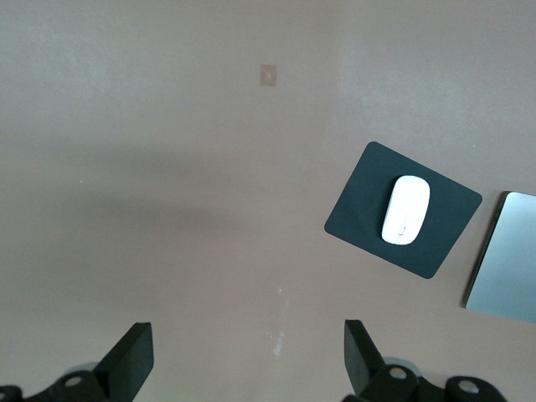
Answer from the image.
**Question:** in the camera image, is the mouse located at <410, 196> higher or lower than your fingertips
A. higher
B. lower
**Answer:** A

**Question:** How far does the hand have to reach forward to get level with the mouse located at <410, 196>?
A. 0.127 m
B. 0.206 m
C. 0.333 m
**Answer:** C

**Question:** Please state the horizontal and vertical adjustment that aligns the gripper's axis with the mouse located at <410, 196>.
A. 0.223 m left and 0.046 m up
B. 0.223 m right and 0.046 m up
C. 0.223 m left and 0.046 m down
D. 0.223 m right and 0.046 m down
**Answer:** B

